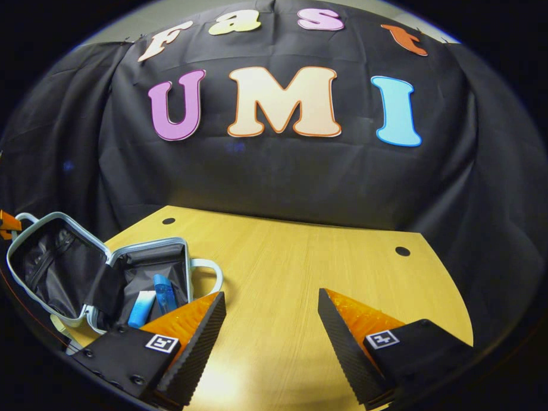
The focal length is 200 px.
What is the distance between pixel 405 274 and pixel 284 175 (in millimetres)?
495

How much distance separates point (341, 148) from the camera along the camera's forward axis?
0.538 meters

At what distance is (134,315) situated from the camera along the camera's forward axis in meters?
0.227

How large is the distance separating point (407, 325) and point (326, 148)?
1.848 ft

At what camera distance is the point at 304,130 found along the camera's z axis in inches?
21.22

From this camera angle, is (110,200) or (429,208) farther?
(110,200)

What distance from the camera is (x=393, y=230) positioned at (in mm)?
604

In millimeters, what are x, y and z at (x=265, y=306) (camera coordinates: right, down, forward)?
(-17, 227, 333)

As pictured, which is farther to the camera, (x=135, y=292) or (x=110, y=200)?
(x=110, y=200)

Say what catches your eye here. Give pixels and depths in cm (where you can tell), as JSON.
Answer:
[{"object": "small pale-blue suitcase", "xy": [96, 273]}, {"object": "blue bottle", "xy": [163, 292], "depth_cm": 31.3}, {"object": "wooden table", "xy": [296, 262], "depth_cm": 46.9}, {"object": "light-blue tube", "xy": [140, 309], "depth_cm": 25.3}]

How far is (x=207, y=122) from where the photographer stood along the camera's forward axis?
57.9 centimetres

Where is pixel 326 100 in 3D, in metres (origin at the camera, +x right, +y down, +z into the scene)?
(0.162, -0.369, 0.491)

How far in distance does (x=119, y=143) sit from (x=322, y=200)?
99.6 centimetres

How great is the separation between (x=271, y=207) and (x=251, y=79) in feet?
1.711

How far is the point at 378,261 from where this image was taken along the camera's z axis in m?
0.449

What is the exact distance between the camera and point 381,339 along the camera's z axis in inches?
2.25

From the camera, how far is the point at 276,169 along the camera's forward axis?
609 millimetres

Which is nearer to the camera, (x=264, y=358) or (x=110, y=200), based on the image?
(x=264, y=358)
